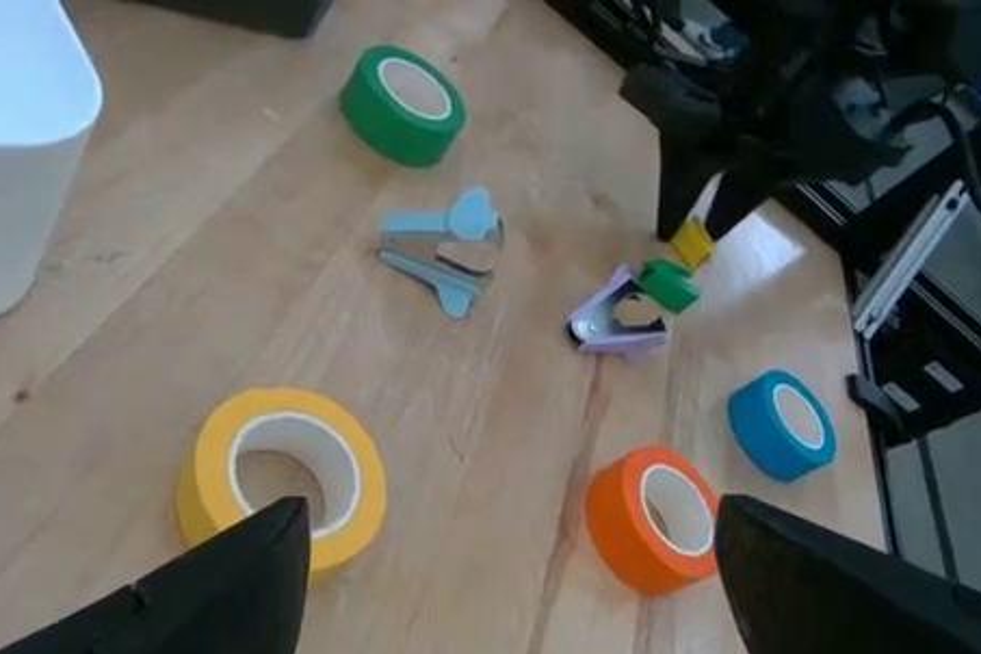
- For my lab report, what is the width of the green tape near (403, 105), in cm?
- Approximately 5.9 cm.
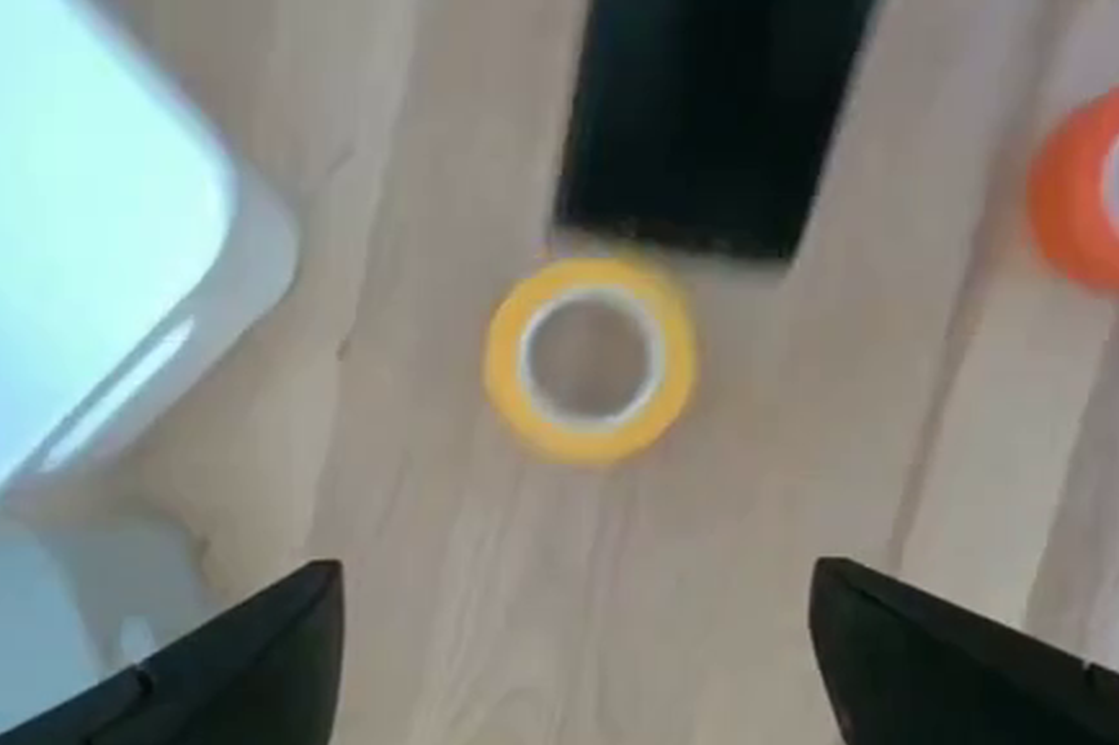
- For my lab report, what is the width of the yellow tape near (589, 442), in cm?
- Approximately 6.1 cm.
